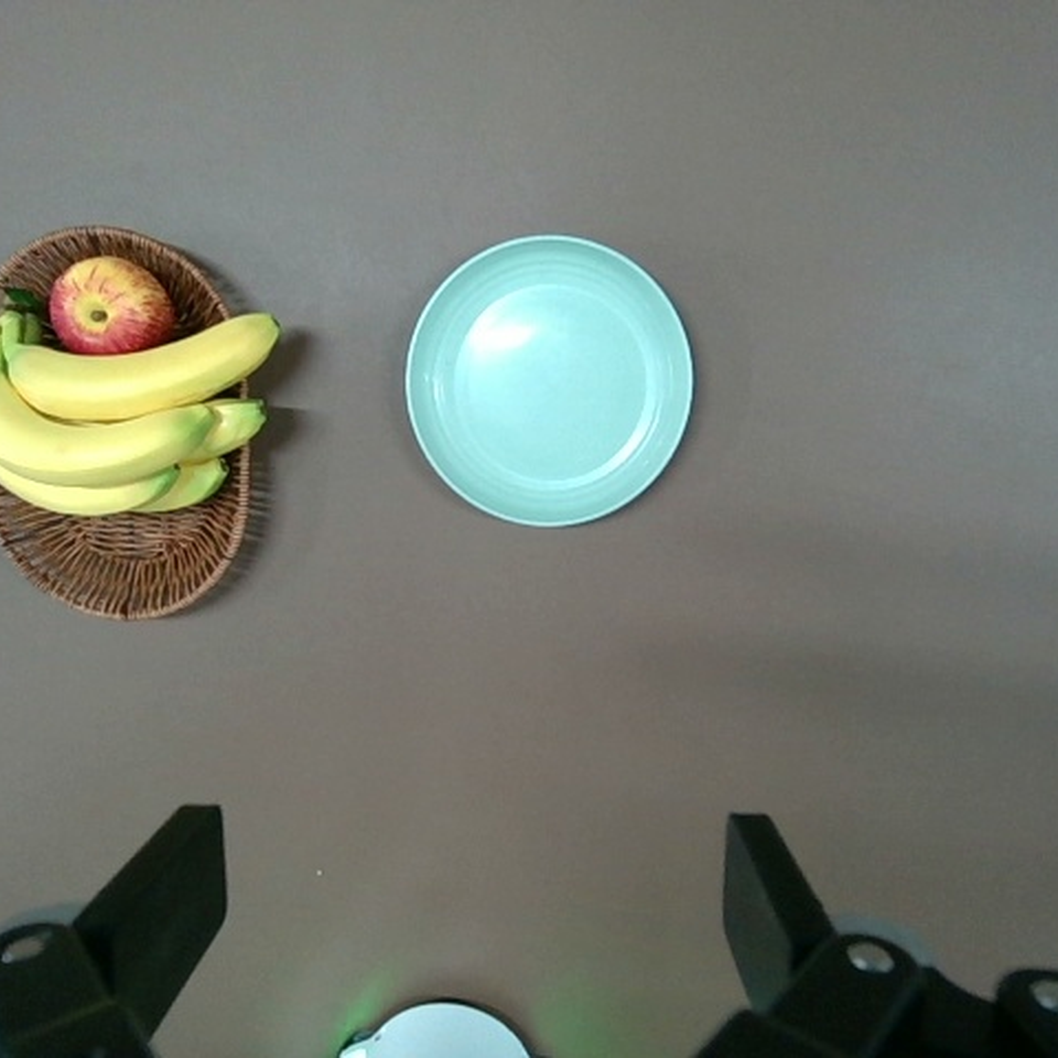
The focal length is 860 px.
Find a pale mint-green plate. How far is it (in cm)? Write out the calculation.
Position in the image: (549, 373)
Endpoints: (548, 236), (548, 525)
Size in pixels = 525 - 236 = 289 px
Real size ≈ 19.9 cm
Depth = focal length · real size / size in pixels = 860 · 19.9 / 289 = 59.2 cm
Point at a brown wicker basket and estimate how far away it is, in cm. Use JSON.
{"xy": [122, 567], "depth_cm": 65.6}
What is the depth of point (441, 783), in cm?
68.2
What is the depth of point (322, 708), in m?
0.678
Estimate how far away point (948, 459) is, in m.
0.609
